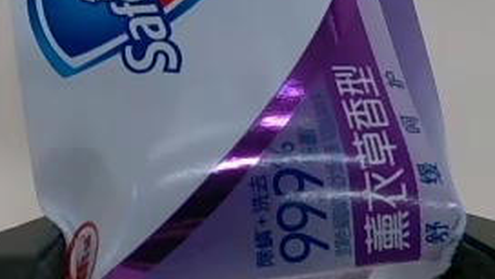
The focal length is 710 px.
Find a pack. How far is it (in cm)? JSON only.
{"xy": [230, 95], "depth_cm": 8.3}
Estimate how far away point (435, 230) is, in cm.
7.9
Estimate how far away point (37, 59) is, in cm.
9.4
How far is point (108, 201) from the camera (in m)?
0.08
